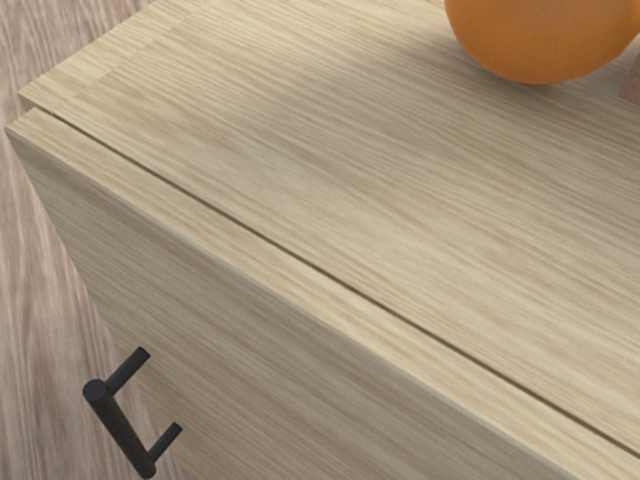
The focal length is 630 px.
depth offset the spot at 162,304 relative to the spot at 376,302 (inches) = 2.6
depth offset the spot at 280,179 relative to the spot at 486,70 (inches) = -1.4
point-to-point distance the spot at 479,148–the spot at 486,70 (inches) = 1.7
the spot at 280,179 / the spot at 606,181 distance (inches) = 4.2
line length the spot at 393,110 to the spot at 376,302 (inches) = 3.1
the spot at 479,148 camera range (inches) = 8.4
